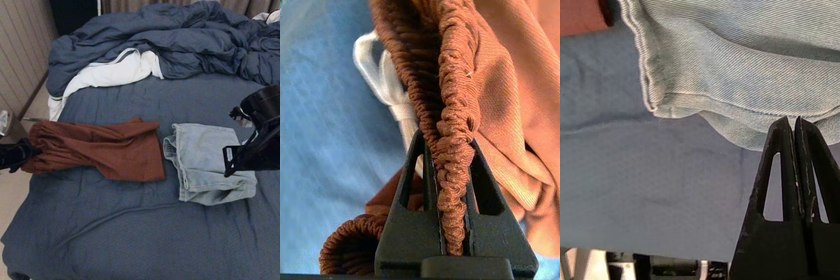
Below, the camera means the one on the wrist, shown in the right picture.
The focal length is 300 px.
**Question:** Let me know the depth of point <741, 89>. Give it in mm. A rough figure will do.
**Answer:** 202

**Question:** Depth-wise, which is further back, the denim shorts at <793, 30> or point <722, 111>?
**Answer:** point <722, 111>

**Question:** What's the camera depth reading for point <805, 45> (mm)? A rough figure will do.
**Answer:** 188

